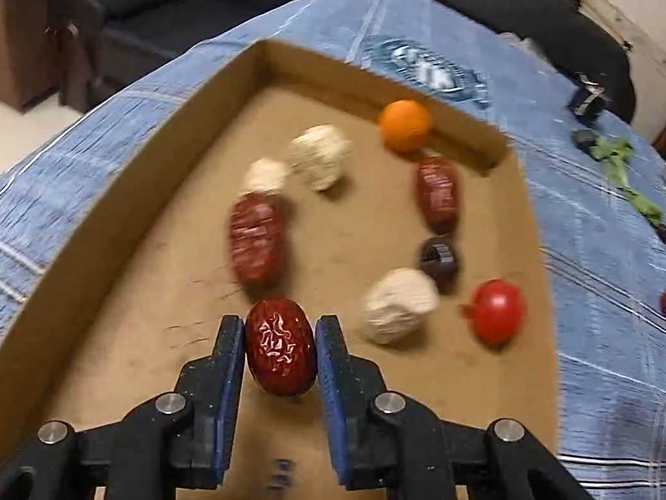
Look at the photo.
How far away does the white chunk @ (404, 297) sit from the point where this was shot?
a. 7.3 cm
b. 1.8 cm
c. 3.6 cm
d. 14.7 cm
d
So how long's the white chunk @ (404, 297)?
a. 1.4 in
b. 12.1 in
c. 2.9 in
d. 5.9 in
a
